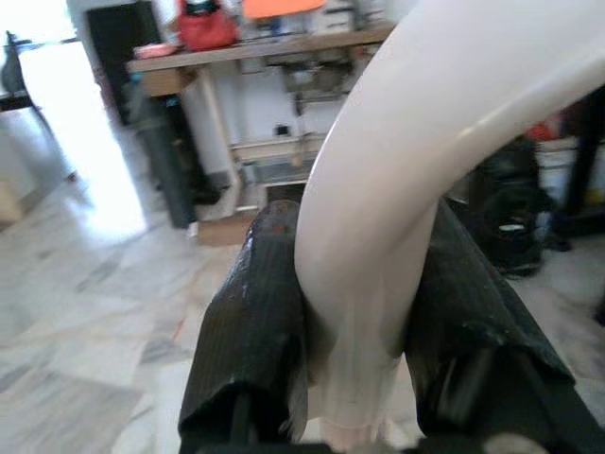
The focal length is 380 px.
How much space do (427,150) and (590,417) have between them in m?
0.055

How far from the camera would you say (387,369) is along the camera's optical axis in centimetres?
7.8

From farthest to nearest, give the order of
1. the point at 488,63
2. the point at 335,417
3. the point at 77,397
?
1. the point at 77,397
2. the point at 335,417
3. the point at 488,63

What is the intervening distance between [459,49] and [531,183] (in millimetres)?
1103

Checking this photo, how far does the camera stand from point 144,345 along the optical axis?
43.20 inches

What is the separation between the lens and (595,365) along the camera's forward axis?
897 mm

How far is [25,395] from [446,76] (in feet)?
4.270

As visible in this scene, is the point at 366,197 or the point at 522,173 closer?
the point at 366,197

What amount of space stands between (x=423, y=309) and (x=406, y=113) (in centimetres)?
3.4

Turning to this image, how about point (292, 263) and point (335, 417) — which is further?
point (335, 417)

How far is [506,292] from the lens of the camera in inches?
2.43

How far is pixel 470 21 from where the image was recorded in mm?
60

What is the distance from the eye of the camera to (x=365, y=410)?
3.50 inches

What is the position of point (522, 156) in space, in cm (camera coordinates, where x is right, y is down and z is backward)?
(58.8, -16.6, -102.2)

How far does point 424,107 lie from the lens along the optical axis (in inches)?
2.56

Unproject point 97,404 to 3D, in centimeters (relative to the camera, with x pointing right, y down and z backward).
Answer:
(-52.5, 47.4, -95.3)

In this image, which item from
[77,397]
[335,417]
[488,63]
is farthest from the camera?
[77,397]

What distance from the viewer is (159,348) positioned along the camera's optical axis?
1.081m

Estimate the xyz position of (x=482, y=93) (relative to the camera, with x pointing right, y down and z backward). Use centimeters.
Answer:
(2.9, -2.0, -6.2)

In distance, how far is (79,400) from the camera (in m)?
0.965

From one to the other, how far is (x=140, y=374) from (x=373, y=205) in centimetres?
113.7
